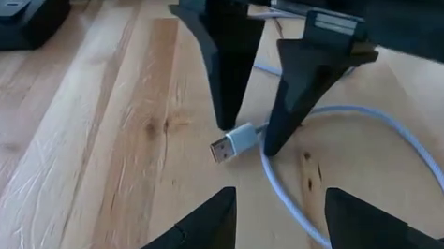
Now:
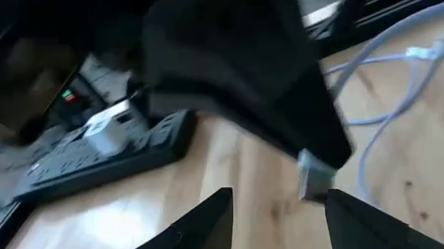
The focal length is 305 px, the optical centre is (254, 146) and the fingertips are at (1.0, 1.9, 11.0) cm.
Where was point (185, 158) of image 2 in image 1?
[42, 49]
